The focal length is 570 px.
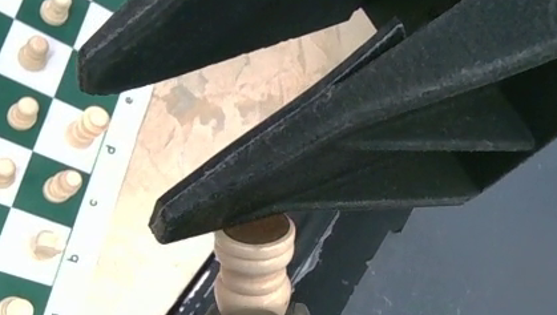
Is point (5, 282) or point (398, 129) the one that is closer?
point (398, 129)

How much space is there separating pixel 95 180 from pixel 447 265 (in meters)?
0.327

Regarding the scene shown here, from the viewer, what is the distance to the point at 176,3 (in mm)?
108

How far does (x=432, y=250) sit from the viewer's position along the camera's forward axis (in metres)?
0.516

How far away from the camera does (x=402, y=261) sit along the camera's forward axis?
0.492 m

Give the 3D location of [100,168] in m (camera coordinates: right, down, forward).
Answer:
(-0.115, 0.008, 0.373)

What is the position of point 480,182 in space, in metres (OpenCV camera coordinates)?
(0.049, 0.006, 0.136)

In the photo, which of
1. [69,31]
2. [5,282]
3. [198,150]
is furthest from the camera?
[198,150]

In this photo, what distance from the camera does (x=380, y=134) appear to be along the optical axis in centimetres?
10.4

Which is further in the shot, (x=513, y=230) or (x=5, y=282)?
(x=513, y=230)

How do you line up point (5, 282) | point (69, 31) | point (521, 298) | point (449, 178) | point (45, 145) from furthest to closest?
point (521, 298) → point (69, 31) → point (45, 145) → point (5, 282) → point (449, 178)

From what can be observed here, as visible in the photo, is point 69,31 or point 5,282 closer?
point 5,282

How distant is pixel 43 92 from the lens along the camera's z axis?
0.364 meters

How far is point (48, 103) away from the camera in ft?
1.195

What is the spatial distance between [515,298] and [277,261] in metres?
0.534

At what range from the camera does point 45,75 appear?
1.205 feet

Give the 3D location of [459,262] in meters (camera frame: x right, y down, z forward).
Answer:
(0.173, 0.100, 0.533)

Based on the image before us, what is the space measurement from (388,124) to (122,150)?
30.5cm

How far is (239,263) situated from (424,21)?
0.075 m

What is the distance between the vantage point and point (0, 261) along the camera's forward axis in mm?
329

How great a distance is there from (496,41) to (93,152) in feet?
1.064

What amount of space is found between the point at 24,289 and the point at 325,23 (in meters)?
0.269

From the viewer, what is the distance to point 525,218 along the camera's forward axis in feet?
1.981
